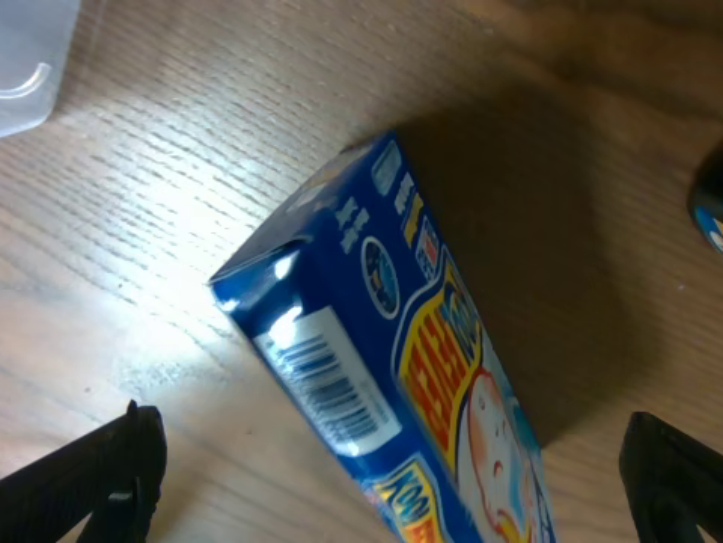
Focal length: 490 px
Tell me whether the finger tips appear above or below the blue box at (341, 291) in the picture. Below
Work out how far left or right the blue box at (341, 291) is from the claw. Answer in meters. Left: 0.010 meters
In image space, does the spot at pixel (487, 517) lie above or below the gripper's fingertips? Below
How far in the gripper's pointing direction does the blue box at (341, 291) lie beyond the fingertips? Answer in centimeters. 1.8 centimeters
